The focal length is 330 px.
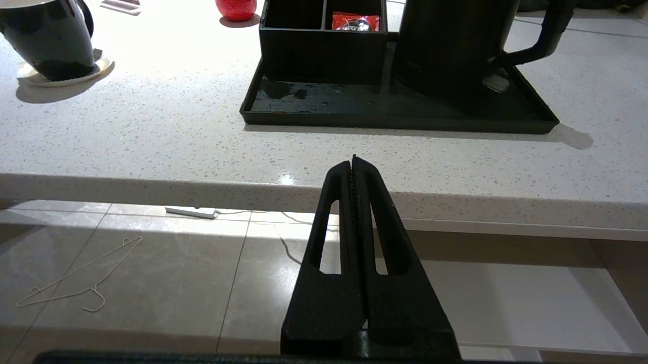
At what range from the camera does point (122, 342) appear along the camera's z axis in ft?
3.099

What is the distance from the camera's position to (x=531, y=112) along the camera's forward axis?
0.374m

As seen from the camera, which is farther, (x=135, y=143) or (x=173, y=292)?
(x=173, y=292)

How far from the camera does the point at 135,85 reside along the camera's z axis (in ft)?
1.337

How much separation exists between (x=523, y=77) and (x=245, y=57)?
14.53 inches

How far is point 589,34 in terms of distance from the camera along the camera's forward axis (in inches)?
21.56

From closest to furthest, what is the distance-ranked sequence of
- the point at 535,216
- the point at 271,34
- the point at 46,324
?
the point at 535,216 → the point at 271,34 → the point at 46,324

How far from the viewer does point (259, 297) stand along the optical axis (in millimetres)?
1051

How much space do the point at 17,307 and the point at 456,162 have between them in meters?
1.356

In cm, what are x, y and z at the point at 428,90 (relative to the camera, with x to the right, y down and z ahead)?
(13.1, -11.4, 40.1)

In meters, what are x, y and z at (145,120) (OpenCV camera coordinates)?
(-0.198, -0.070, 0.360)

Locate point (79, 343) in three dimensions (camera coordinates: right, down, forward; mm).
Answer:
(-715, 471, 947)

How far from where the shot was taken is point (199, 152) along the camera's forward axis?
0.324m

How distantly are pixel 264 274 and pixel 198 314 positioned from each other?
232mm

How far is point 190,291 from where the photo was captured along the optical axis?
1.055 meters

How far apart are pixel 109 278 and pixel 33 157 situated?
3.083 ft

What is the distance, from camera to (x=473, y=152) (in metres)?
0.324

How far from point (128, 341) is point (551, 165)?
112.3 centimetres

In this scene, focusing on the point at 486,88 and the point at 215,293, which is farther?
the point at 215,293

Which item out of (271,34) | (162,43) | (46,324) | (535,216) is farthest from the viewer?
(46,324)

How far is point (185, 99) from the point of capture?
387 millimetres

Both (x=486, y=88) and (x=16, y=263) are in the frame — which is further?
(x=16, y=263)

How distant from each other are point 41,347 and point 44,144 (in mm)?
961
